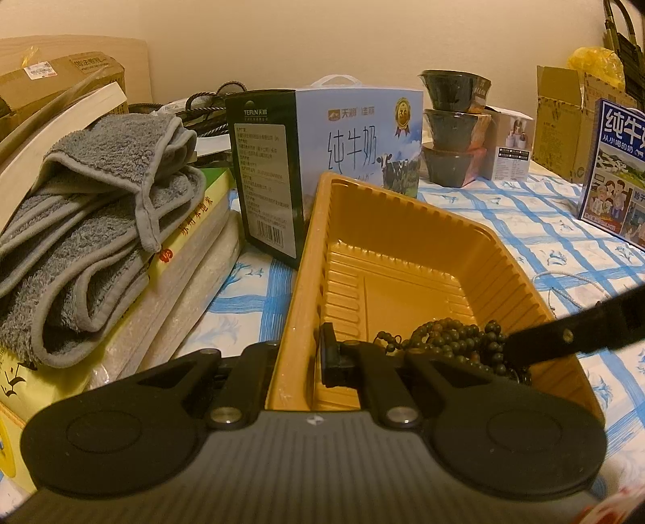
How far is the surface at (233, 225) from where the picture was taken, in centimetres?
37.0 cm
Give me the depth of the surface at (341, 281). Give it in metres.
0.267 m
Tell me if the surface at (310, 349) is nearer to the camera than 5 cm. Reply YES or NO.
NO
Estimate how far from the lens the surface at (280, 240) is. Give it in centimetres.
35.1 cm
